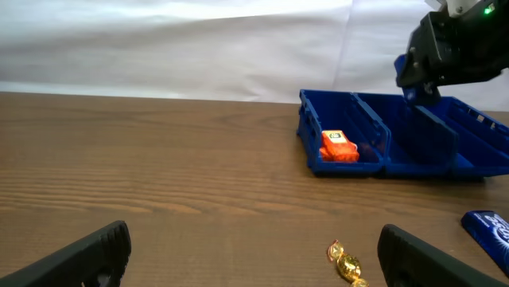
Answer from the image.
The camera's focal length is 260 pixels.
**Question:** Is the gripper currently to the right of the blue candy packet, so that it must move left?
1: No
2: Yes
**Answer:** 1: No

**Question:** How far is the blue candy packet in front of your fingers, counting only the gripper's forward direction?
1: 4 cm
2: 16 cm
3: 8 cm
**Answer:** 2: 16 cm

